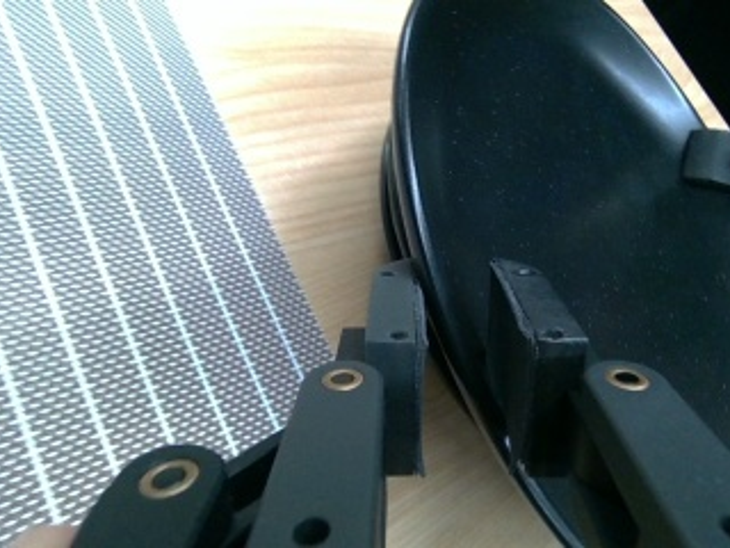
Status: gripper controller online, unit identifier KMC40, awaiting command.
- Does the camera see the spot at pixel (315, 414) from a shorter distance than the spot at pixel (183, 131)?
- Yes
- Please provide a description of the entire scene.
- A black two-jawed gripper is positioned at the rim of a stack of dark, glossy dishes, with one jaw on either side of the rim. The dishes rest on a light wood-grain surface. A woven grey mat with pale stripes lies to the left.
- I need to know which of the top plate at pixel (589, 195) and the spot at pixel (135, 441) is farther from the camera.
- The top plate at pixel (589, 195)
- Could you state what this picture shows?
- The picture shows a black gripper at the edge of stacked dark dishes on a wood-grain surface, beside a striped woven mat.
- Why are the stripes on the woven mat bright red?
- The stripes are pale, not red.
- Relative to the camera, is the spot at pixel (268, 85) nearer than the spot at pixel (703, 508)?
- No
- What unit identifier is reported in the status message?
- The reported unit identifier is KMC40.
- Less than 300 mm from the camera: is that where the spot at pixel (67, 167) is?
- Yes
